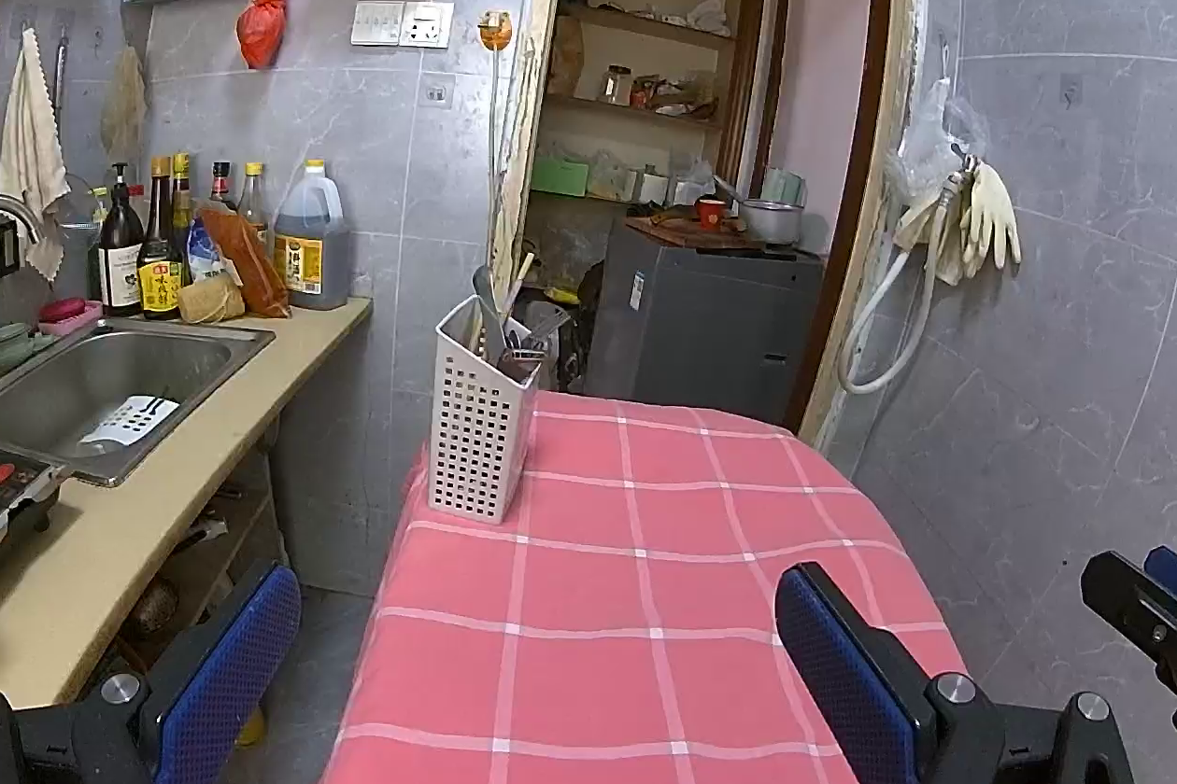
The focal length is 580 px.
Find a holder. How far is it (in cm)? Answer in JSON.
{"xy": [481, 420], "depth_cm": 46.0}
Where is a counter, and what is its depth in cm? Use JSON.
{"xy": [109, 553], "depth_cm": 35.2}
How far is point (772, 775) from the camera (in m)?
0.271
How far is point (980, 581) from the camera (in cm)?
71.5
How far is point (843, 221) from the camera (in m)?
1.066
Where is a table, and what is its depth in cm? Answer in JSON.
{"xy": [641, 685], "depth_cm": 34.0}
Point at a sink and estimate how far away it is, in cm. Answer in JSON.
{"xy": [109, 377], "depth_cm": 73.7}
